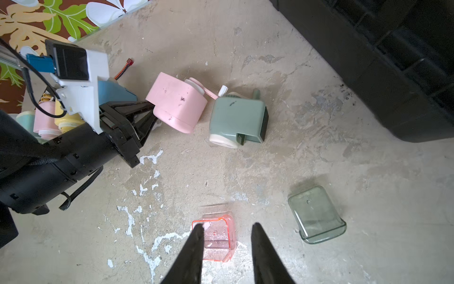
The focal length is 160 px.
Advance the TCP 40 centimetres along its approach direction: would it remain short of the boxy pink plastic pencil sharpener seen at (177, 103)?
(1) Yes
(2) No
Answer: (2) No
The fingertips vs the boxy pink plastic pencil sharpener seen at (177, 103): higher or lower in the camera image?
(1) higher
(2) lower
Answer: (2) lower
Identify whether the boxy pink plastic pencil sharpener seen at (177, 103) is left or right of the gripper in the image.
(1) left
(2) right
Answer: (1) left
